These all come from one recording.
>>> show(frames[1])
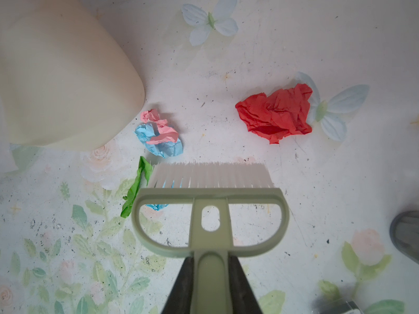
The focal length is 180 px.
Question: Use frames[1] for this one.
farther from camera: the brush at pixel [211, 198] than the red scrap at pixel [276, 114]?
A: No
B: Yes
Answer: A

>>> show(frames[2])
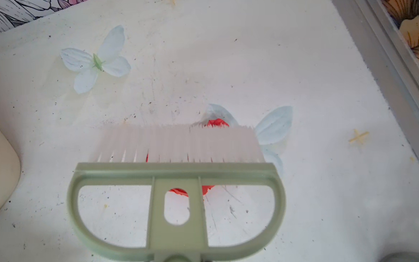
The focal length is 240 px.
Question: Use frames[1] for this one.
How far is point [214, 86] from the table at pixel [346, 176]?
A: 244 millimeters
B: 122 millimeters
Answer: A

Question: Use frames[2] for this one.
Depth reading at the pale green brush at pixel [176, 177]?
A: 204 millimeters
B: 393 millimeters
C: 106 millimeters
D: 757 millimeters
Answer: C

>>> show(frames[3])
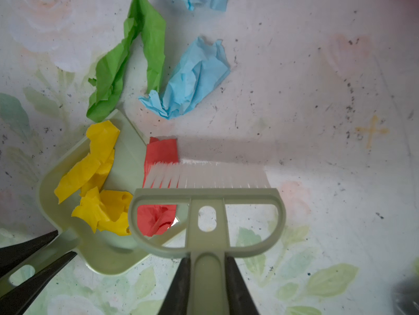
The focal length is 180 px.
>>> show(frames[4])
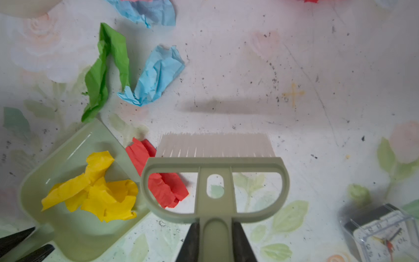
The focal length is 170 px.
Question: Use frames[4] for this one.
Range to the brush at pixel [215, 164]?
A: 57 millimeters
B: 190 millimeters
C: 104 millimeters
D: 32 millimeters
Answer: C

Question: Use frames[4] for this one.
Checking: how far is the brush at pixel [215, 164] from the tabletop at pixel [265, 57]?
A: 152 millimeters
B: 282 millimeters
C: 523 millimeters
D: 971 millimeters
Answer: A

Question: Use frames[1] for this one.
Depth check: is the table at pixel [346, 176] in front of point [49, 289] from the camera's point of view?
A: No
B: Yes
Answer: B

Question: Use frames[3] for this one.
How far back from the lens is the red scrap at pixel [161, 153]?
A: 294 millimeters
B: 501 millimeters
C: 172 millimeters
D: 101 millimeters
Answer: C

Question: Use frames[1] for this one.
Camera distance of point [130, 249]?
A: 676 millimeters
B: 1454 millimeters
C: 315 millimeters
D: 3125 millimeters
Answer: C

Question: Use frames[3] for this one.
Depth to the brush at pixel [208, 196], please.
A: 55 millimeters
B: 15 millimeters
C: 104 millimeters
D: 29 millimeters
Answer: C

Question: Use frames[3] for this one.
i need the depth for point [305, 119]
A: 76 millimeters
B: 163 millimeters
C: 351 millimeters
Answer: B

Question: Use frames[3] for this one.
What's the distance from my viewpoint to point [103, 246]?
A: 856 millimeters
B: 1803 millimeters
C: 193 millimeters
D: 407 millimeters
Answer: C

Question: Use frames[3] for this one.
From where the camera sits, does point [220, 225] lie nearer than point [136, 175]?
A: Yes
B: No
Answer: A

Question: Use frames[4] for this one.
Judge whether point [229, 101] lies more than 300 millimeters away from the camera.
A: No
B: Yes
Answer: A

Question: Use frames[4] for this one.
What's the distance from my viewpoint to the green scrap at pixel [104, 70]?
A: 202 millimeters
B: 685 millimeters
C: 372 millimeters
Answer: A

